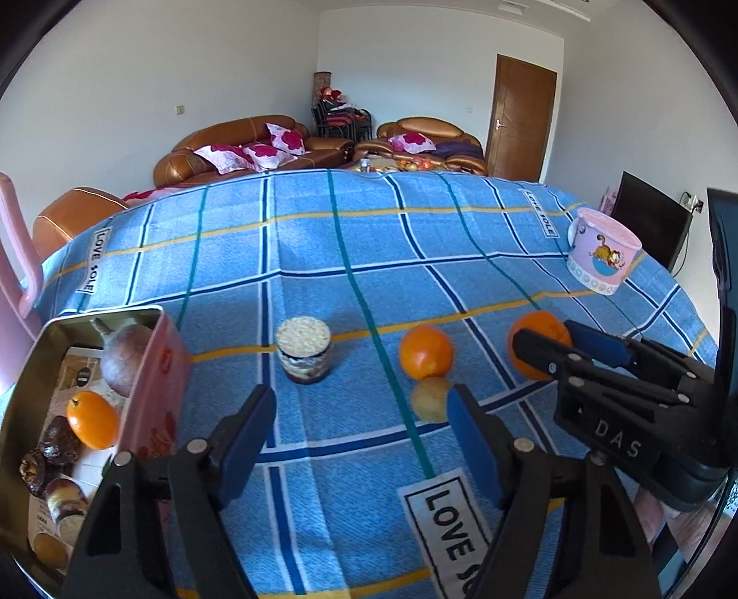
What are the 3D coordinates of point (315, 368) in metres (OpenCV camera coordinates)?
(-0.026, 0.031, 0.161)

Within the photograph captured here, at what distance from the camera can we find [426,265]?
0.885 ft

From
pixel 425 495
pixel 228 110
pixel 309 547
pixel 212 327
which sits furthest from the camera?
pixel 228 110

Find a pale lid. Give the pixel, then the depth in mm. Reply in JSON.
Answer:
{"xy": [305, 351], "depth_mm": 155}

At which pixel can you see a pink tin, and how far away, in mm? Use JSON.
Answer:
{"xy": [152, 383], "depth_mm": 119}

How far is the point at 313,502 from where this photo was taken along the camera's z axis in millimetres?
114

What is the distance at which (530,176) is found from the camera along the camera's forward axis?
3239 mm

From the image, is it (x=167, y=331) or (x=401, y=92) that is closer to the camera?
(x=167, y=331)

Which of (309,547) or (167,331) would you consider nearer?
(309,547)

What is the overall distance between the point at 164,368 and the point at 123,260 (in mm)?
210

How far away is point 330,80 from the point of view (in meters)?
3.121

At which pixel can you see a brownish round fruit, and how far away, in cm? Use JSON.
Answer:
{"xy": [122, 364], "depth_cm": 12.0}

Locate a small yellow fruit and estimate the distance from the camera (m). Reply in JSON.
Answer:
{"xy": [429, 400], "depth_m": 0.142}

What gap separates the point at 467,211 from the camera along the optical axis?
0.327 metres

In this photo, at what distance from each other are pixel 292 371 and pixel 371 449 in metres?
0.065

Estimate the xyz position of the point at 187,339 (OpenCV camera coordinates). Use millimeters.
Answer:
(-135, 19, 190)

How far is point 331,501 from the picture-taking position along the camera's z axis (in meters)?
0.115

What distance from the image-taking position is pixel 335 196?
305 mm

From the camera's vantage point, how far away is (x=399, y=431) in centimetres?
14.8

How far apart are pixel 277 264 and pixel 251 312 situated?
0.189 feet

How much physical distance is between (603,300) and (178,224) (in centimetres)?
52.2
